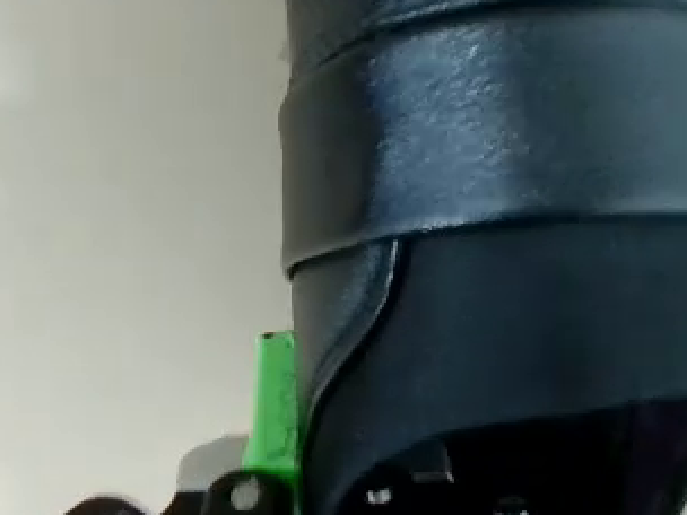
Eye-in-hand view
The depth gap between the spot at pixel (550, 330) and the farther spot at pixel (91, 405) is 13.7 cm.
The camera depth at the spot at pixel (154, 86) is 16.6 cm.
From the spot at pixel (154, 86) to the spot at pixel (91, 405) it is 10.3 cm.
The estimated depth of the spot at pixel (168, 387) from the camera is 22.2 cm.
The spot at pixel (245, 281) has a depth from the camera of 20.0 cm.
